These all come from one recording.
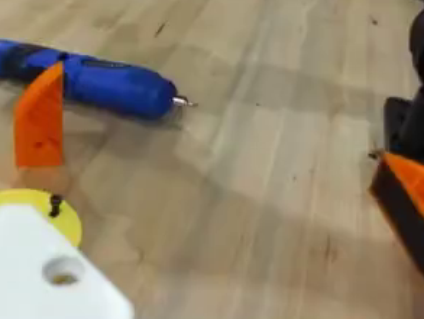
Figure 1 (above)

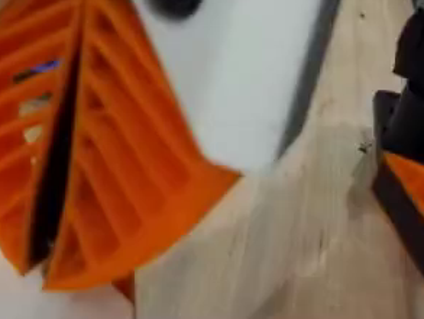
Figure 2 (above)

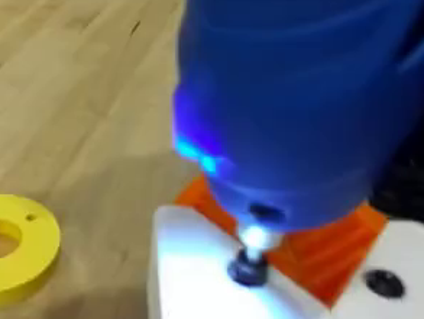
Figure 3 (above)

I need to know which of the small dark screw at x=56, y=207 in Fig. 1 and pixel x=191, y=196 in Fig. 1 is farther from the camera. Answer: pixel x=191, y=196 in Fig. 1
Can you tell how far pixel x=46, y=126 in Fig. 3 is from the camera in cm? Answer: around 47.4 cm
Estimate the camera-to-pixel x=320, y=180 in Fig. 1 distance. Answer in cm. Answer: around 48.0 cm
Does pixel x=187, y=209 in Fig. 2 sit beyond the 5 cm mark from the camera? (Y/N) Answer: Y
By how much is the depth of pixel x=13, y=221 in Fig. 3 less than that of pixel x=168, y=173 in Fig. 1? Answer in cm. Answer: 9.5 cm
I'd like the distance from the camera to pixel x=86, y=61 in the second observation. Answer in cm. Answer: around 11.9 cm
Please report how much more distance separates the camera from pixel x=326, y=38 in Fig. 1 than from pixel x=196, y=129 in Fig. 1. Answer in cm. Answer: around 22.1 cm
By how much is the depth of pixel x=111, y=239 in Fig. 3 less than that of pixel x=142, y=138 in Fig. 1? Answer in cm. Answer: 10.6 cm
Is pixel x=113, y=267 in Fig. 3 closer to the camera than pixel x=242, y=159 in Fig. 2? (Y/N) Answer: N
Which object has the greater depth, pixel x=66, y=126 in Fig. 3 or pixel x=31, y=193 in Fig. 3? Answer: pixel x=66, y=126 in Fig. 3
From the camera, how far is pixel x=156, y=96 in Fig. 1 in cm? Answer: around 48.5 cm
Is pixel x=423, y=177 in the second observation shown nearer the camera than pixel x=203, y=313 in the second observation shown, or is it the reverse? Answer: pixel x=423, y=177 in the second observation shown
